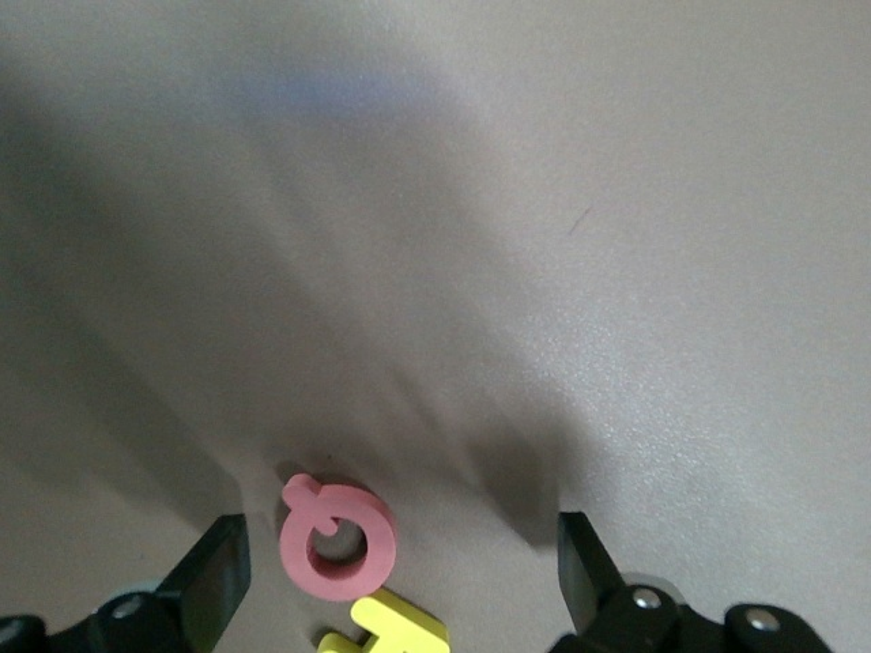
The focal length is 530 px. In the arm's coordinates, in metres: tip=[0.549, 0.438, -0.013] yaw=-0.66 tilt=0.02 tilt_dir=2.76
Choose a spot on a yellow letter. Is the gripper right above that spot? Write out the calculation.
Yellow letter: at (388, 629)
Where the gripper would land: (403, 520)
Error right in the picture ≈ -0.003 m
Error up in the picture ≈ -0.025 m
Picture right, in the arm's axes = (cos(yaw), sin(yaw)) = (cos(-0.66), sin(-0.66)) = (0.790, -0.613)
Picture up, in the arm's axes = (-sin(yaw), cos(yaw)) = (0.613, 0.790)
Move = error right × picture right + error up × picture up = -0.003 × (0.790, -0.613) + (-0.025) × (0.613, 0.790) = (-0.018, -0.018) m
Target = tip + move = (0.549, 0.438) + (-0.018, -0.018) = (0.531, 0.420) m
Length of the move = √((-0.018)² + (-0.018)²) = 0.025 m
Lined up (within 0.02 m)? 0.025 ≥ 0.02, so no
